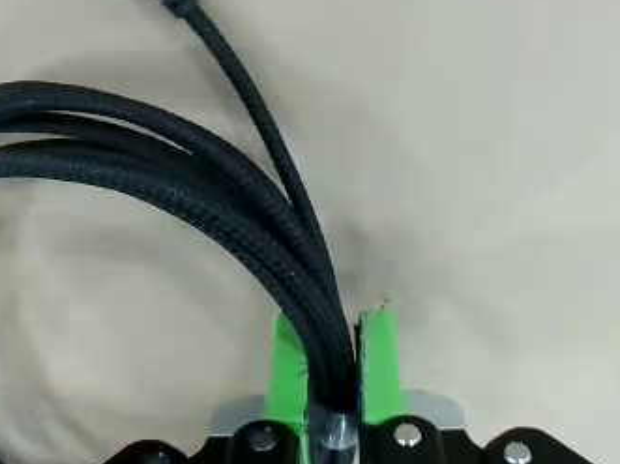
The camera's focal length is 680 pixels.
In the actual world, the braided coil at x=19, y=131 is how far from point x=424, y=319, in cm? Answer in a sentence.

In the real scene, the braided coil at x=19, y=131 and point x=424, y=319 are separated by 10.8 cm, point to point.

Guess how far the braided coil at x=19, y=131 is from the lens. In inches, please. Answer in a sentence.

From the lens, the braided coil at x=19, y=131 is about 5.6 in away.

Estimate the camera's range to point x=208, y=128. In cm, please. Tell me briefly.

The distance from the camera to point x=208, y=128 is 15.2 cm.

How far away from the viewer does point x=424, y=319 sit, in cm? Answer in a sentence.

In this image, the depth of point x=424, y=319 is roughly 17.1 cm.

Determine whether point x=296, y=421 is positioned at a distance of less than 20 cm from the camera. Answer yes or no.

yes

